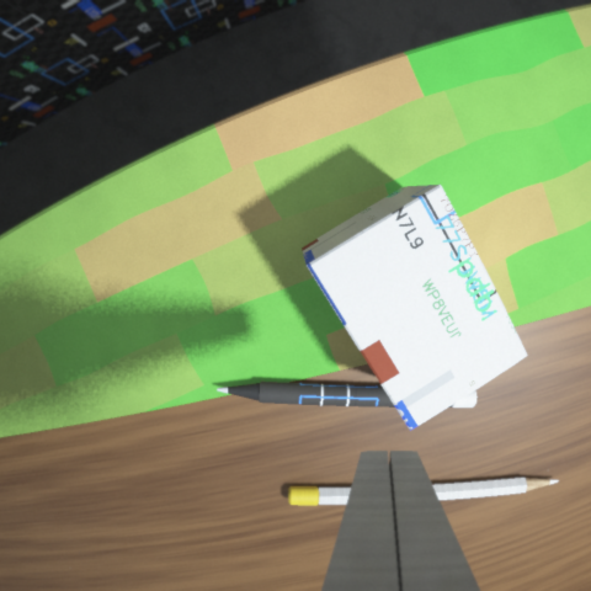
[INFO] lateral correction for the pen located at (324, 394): Left.
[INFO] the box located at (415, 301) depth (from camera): 16.9 cm.
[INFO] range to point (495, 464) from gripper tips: 13.8 cm.
